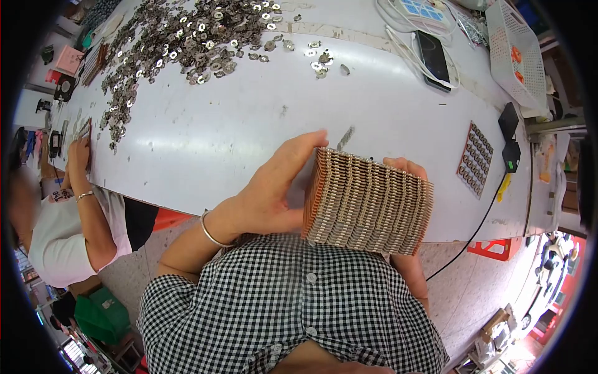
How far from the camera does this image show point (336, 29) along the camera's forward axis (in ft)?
0.954

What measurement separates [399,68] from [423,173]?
250 millimetres

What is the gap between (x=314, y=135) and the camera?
192mm

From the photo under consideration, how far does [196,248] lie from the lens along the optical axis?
24.3 centimetres

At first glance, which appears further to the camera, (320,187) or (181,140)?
(181,140)

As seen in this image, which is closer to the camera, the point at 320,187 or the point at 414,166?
the point at 320,187

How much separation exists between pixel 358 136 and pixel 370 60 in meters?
0.163

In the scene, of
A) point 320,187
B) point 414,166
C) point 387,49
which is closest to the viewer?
point 320,187

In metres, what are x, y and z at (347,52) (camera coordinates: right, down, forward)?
(0.089, -0.248, 0.294)

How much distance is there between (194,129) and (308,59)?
0.242 m

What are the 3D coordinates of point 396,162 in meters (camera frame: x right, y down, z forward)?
(0.119, -0.026, 0.216)

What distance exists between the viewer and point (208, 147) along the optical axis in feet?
0.992

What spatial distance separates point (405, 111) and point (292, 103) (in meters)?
0.206

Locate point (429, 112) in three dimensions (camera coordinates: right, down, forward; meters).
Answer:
(0.252, -0.140, 0.294)

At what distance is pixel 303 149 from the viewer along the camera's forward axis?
0.626ft

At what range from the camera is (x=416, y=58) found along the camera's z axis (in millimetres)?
284

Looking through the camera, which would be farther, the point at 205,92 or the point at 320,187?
the point at 205,92

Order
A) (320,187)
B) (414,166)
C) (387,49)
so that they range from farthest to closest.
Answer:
(387,49) → (414,166) → (320,187)

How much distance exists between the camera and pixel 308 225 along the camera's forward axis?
15.7 centimetres

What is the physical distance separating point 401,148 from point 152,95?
52.3 centimetres

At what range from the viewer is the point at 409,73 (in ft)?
0.962

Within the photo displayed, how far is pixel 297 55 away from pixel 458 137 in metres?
0.370

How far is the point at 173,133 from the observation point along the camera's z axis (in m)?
0.301
